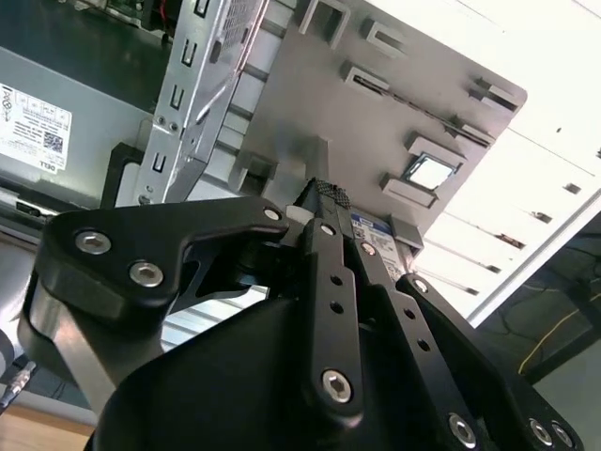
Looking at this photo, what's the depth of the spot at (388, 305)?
98 mm
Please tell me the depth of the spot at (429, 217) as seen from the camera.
397 mm
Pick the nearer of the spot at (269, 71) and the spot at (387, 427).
The spot at (387, 427)
